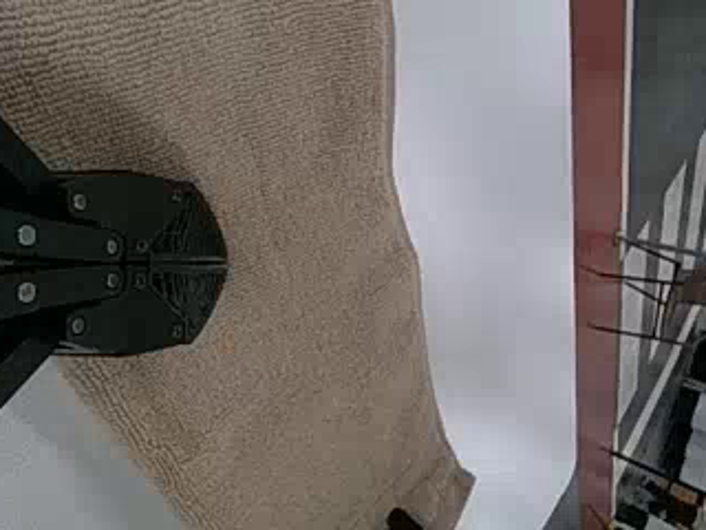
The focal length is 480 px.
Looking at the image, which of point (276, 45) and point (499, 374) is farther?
point (499, 374)

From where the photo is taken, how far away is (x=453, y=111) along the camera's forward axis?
31.0 centimetres

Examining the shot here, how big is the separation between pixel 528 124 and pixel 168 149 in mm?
289

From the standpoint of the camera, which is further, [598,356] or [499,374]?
[598,356]

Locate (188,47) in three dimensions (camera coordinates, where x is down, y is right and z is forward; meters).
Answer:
(-0.085, -0.064, 0.190)

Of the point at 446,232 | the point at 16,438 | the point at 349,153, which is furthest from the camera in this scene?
the point at 446,232

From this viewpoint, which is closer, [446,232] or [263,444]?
[263,444]

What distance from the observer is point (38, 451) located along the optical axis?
0.192 m

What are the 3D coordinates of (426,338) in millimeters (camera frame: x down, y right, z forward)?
(55, 56, 354)

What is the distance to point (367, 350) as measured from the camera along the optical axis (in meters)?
0.298

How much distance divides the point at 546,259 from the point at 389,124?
0.272m

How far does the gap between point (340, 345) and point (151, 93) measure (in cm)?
16.4

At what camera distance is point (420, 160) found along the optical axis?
0.984 feet

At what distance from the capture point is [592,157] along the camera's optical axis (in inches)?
103.36

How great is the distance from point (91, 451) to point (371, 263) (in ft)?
0.531

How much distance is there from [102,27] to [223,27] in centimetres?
4.6

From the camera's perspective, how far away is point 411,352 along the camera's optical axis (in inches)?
12.90

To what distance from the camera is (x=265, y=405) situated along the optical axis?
253mm

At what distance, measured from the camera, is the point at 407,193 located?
29.9cm

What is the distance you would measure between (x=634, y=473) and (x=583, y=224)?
4.620 m

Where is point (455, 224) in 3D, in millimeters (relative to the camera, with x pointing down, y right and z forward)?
(-30, 75, 343)

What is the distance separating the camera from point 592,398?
150.72 inches

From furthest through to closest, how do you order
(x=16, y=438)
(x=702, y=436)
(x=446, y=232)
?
(x=702, y=436)
(x=446, y=232)
(x=16, y=438)
